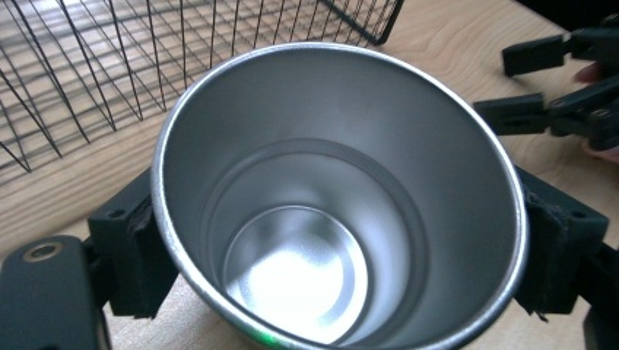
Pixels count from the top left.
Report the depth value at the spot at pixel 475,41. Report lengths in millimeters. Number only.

291

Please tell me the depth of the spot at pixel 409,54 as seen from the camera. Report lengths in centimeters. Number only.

25.8

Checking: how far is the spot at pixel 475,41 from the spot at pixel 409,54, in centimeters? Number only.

8.3

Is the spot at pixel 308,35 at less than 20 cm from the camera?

No.

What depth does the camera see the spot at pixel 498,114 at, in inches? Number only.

7.8

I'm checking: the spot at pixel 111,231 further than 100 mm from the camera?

No.

